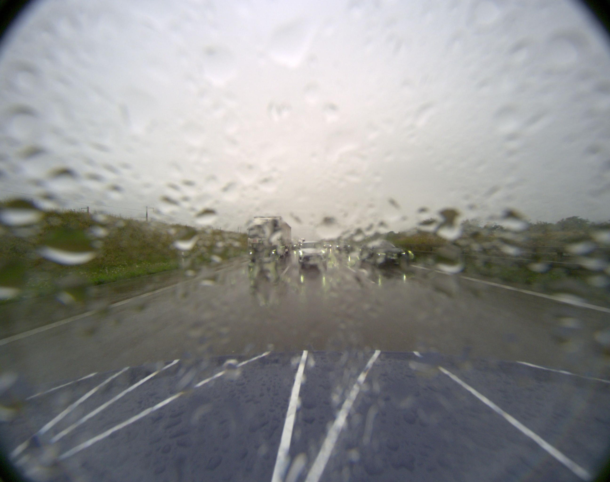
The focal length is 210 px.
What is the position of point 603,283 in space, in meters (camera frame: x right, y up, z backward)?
(7.23, -0.98, -5.22)

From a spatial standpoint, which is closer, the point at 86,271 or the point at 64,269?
the point at 64,269

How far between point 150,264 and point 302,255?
463 inches

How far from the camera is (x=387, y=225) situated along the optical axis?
12583 mm

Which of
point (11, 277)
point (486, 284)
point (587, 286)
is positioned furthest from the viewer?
point (11, 277)

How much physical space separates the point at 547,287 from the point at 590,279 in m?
0.84

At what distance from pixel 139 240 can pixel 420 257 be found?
22721 mm

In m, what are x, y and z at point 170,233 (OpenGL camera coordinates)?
(-15.37, 1.11, -24.31)

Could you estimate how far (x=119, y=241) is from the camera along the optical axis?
52.6 ft

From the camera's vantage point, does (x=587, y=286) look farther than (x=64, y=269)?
No

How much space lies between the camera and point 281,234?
20496mm

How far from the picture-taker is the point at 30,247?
10930 millimetres

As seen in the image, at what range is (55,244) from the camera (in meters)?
12.0

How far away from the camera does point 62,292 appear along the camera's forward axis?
7.85m

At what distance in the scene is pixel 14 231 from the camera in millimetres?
11308

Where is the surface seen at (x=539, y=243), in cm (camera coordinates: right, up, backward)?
(843, 0, -774)

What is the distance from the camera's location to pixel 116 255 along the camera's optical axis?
14645 mm

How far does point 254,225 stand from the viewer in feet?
58.6

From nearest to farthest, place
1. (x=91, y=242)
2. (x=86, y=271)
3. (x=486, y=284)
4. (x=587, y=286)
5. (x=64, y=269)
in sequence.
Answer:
1. (x=587, y=286)
2. (x=486, y=284)
3. (x=64, y=269)
4. (x=86, y=271)
5. (x=91, y=242)

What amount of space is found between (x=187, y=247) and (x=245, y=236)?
108 ft

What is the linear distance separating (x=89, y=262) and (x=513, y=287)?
20.1 m

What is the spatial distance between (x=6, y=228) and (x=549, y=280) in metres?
23.6

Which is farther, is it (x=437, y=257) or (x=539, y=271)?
(x=437, y=257)
